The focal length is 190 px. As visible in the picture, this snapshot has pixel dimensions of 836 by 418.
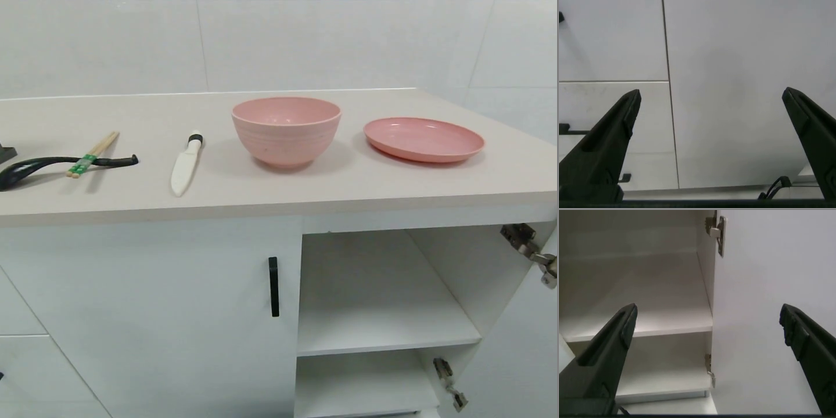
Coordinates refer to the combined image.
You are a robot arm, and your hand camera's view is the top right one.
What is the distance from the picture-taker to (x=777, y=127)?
1.460ft

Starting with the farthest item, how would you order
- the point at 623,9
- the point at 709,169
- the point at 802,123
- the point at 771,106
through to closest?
the point at 709,169
the point at 771,106
the point at 623,9
the point at 802,123

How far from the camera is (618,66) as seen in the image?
31.5 centimetres

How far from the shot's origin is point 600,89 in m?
0.343

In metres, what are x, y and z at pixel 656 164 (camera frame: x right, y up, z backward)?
(-0.114, -0.166, -0.516)

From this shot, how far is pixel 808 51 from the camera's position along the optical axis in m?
0.314

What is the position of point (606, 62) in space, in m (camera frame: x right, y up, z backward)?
(-0.149, 0.069, -0.309)

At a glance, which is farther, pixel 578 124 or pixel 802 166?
pixel 802 166

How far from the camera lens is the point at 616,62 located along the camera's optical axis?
0.309 meters

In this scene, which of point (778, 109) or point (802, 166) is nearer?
point (778, 109)

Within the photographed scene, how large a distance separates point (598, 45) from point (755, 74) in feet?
0.869

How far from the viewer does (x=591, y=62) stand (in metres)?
0.309

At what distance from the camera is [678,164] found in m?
0.526

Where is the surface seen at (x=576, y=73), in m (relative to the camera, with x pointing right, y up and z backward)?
(-0.206, 0.053, -0.321)

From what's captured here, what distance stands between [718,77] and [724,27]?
90mm

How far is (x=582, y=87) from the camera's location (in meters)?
0.339

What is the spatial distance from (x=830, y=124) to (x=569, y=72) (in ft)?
1.213

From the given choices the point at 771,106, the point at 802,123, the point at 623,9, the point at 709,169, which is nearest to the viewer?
the point at 802,123

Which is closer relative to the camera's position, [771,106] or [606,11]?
[606,11]

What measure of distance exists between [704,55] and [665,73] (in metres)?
0.074

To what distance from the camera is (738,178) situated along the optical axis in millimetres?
603

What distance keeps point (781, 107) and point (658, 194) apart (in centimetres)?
55.8

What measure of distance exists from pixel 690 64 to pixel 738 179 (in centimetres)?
44.8
